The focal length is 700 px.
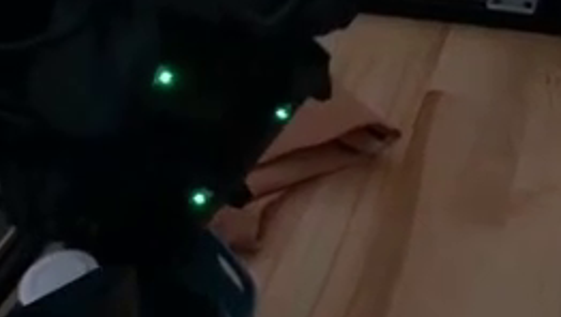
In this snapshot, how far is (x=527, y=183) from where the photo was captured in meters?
0.550

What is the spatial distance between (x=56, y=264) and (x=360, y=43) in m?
0.427

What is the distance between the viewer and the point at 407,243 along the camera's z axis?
1.703ft

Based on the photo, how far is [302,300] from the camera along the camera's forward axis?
19.39 inches

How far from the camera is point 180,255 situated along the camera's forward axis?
0.352 metres

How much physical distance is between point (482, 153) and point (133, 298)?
51.2cm

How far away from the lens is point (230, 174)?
0.342 meters

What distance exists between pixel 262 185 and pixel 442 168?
15.0 cm

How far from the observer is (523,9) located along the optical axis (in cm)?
69.6

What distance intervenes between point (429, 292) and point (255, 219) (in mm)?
139

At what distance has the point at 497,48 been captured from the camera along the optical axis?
27.02 inches

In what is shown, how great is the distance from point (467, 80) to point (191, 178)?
39.8 centimetres

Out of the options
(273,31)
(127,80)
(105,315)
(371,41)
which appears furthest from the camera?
(371,41)

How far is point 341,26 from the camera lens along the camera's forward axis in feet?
1.054

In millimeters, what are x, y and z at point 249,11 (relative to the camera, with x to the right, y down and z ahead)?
(-13, -63, 300)

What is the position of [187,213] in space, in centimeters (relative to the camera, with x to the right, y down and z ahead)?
(-4.5, 2.7, 34.0)

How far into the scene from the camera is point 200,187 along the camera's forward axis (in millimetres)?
337

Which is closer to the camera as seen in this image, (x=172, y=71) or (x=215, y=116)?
(x=172, y=71)

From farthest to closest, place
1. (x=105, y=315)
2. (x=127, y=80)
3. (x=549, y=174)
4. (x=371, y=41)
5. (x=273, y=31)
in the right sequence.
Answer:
(x=371, y=41)
(x=549, y=174)
(x=273, y=31)
(x=127, y=80)
(x=105, y=315)

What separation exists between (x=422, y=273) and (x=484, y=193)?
0.095 meters

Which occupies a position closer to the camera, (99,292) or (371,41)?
(99,292)

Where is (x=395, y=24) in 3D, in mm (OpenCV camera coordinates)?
(121, -141, 734)

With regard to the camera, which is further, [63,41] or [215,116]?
[215,116]
